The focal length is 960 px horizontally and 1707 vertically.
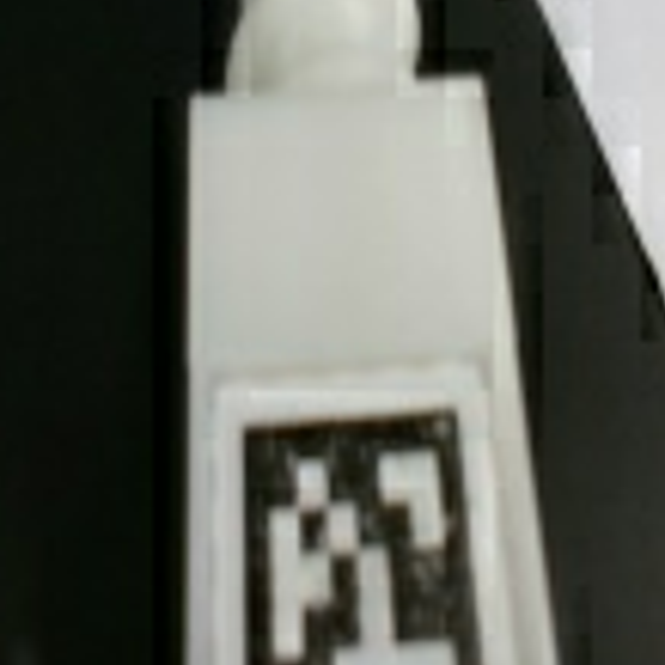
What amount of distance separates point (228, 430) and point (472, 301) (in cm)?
2.4

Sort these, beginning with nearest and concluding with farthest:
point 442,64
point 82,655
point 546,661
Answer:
point 546,661
point 82,655
point 442,64

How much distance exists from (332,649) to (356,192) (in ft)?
0.09

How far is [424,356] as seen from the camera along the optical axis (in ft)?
0.29

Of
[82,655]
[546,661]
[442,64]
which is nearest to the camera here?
[546,661]

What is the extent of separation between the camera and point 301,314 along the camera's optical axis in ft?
0.29

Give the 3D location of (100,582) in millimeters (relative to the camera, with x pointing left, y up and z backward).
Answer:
(27, -16, -114)

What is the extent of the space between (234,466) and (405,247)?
0.02m

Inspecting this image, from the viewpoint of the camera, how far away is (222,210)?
93mm

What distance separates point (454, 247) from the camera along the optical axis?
9.2 centimetres

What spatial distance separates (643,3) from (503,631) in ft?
0.27

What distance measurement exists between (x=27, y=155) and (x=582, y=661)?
0.08m

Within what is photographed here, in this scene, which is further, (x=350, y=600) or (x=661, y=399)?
(x=661, y=399)

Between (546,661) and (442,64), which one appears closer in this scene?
(546,661)

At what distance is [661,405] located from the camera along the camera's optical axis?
0.12 m

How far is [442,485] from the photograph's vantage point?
0.278ft

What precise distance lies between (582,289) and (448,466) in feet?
0.16

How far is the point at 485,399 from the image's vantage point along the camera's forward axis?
0.09 meters

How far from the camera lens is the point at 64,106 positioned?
136mm

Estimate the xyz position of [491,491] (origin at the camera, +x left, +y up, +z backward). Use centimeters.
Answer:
(-1.4, -0.8, -8.5)

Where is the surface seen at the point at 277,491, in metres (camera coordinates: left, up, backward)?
(0.005, -0.008, -0.084)

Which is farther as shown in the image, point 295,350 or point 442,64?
point 442,64

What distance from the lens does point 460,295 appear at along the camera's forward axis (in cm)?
9.1
